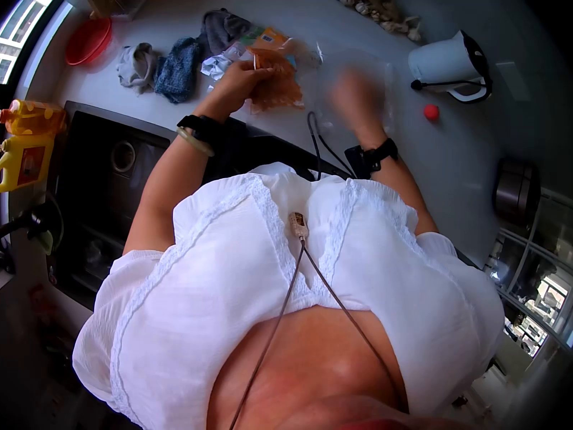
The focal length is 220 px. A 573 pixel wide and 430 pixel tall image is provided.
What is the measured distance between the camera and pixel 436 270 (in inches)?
6.41

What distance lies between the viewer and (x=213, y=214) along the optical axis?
179 mm

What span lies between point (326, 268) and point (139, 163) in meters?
0.70

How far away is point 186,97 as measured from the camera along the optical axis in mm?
407

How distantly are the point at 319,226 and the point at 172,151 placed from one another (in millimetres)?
231

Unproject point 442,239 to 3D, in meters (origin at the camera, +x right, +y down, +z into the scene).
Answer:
(0.227, 0.033, 0.257)

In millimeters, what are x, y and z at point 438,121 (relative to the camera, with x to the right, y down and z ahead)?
(491, -302, 532)

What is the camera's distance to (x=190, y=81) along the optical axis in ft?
1.27

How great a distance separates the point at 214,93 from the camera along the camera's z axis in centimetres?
27.8

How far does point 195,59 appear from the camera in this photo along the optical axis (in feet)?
1.26

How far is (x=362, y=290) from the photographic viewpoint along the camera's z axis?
0.15 m

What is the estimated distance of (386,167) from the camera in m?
0.33

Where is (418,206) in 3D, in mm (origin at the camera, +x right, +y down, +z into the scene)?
(224, -17, 325)

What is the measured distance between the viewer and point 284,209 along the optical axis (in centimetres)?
19.5

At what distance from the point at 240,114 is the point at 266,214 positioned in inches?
13.74
